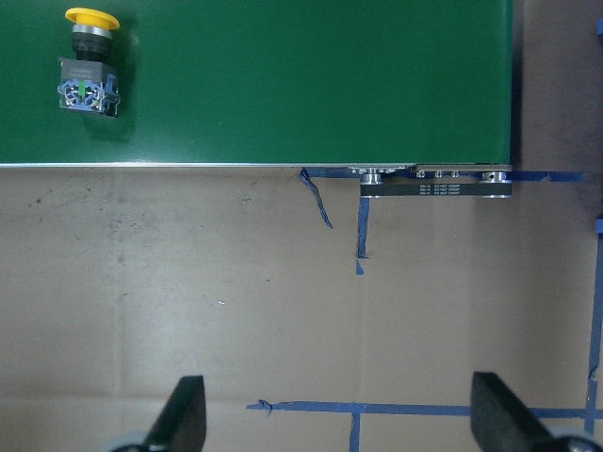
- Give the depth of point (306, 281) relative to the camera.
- 44.3 centimeters
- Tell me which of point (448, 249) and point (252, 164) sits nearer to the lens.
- Point (252, 164)
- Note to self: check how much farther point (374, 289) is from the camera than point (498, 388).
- 31.1 centimeters
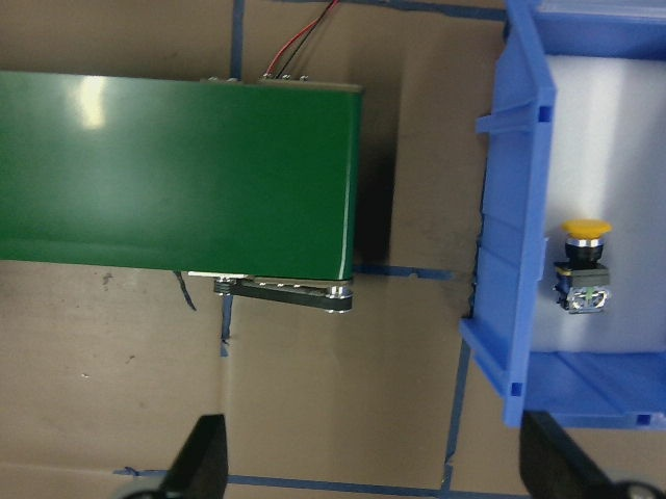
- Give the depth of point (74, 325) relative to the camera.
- 47.9 centimeters
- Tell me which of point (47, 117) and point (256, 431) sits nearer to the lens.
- Point (47, 117)
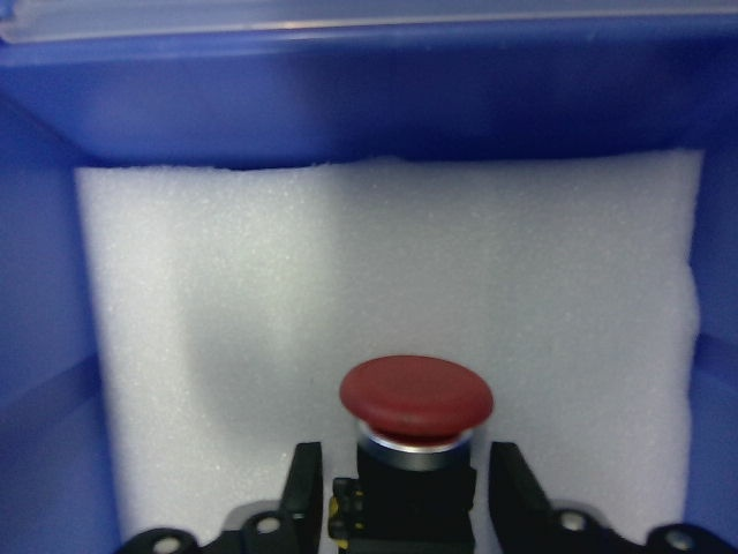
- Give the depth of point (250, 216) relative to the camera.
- 14.7 centimeters
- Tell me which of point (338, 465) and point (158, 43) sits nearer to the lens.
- Point (158, 43)
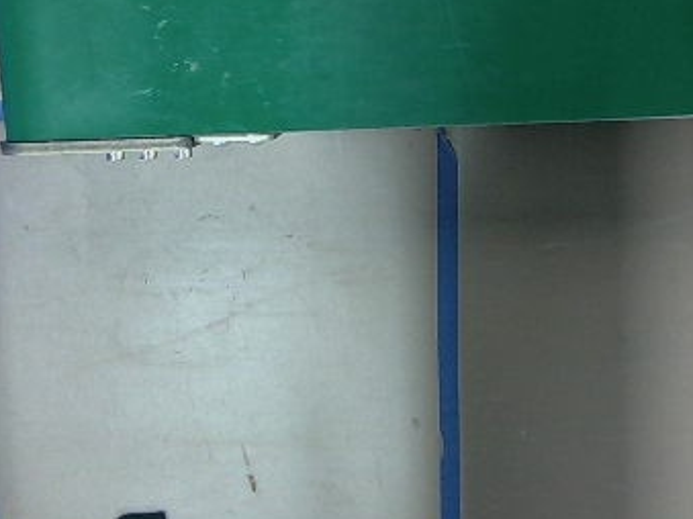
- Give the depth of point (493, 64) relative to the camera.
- 37.8 centimeters
